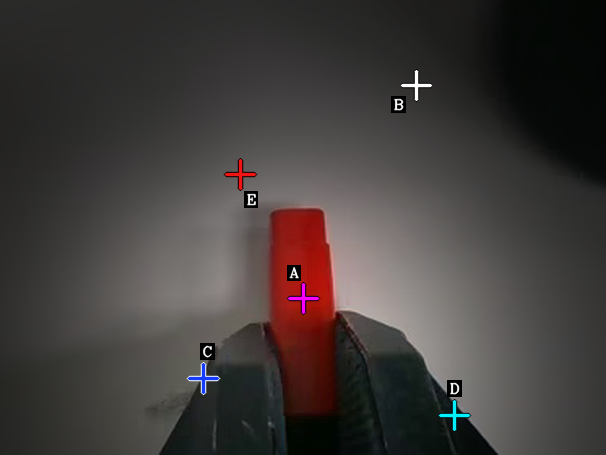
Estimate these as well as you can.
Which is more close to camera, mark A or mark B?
mark A
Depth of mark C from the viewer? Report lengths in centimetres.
roughly 7.6 cm
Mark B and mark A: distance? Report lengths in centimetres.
roughly 5.1 cm
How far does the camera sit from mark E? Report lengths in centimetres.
roughly 11.3 cm
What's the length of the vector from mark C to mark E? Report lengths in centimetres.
roughly 4.6 cm
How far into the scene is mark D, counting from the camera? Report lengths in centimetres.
roughly 7.1 cm
